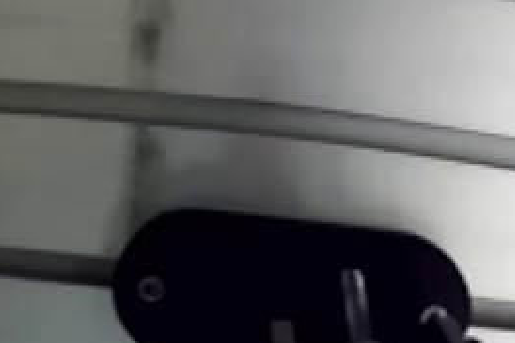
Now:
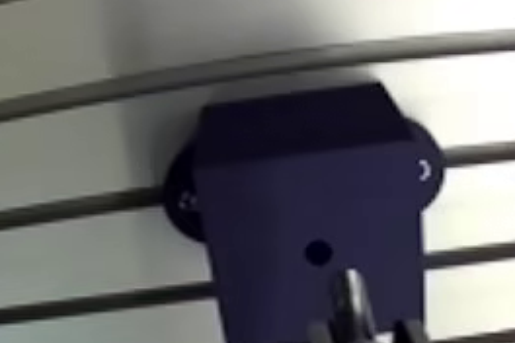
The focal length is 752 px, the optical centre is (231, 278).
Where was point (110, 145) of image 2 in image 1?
out of view
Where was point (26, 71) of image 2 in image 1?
out of view
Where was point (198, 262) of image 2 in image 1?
out of view
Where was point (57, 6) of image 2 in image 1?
out of view
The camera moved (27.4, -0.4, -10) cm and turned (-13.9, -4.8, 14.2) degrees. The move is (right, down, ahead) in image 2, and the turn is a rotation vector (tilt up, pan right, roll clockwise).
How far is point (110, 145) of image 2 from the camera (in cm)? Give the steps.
In image 1: out of view, so can't triangulate
Estimated depth ≈ 31.0 cm
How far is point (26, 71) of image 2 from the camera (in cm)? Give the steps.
In image 1: out of view, so can't triangulate
Estimated depth ≈ 29.2 cm
